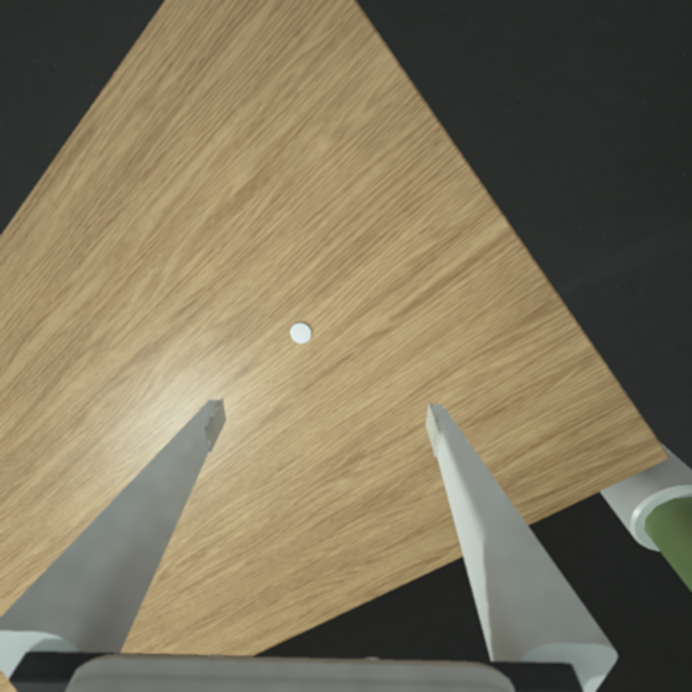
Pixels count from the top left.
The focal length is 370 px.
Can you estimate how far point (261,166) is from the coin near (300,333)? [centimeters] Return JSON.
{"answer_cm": 15.0}
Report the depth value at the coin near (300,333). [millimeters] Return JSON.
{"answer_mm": 362}
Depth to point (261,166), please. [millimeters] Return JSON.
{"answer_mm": 312}
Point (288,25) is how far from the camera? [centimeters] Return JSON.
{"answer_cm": 27.5}
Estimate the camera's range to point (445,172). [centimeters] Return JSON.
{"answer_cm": 30.0}
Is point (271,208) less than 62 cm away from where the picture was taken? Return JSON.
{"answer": true}
